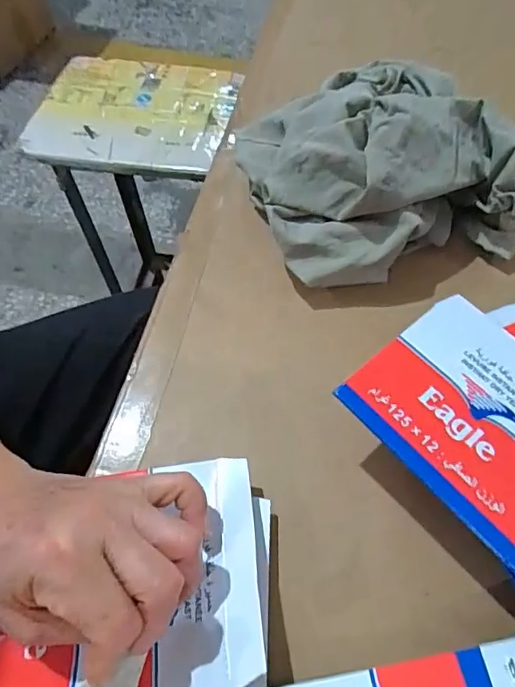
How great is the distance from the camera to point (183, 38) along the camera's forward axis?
1.956 m

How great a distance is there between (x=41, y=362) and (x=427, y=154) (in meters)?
0.322

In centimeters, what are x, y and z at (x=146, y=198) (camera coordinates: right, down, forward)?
(-31.3, -41.1, 148.1)

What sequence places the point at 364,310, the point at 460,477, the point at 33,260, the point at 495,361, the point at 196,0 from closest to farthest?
the point at 460,477 → the point at 495,361 → the point at 364,310 → the point at 33,260 → the point at 196,0

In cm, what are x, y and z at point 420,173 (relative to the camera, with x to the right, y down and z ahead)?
(10.8, -11.2, 33.3)

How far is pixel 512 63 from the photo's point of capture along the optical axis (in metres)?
0.703

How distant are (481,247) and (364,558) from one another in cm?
24.6

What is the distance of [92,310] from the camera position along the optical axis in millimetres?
417

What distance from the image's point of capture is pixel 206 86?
78.5 cm

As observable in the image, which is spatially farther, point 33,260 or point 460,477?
point 33,260

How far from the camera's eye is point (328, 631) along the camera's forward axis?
0.249 meters

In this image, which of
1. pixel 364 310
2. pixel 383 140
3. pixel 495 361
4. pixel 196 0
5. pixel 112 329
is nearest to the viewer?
pixel 495 361

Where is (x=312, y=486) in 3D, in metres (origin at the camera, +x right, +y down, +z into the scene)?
(0.033, 0.085, 0.294)

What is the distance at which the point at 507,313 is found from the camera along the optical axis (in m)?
0.303

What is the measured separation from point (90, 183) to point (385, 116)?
122.4 cm

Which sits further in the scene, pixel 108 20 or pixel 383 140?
pixel 108 20

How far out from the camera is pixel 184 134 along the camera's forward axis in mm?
719

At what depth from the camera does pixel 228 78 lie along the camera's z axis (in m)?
0.794

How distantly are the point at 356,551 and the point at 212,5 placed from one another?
2232mm

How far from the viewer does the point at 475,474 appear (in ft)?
0.788

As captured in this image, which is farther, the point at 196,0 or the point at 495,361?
the point at 196,0

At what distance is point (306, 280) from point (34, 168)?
1.391 meters

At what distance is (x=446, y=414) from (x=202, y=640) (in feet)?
0.534
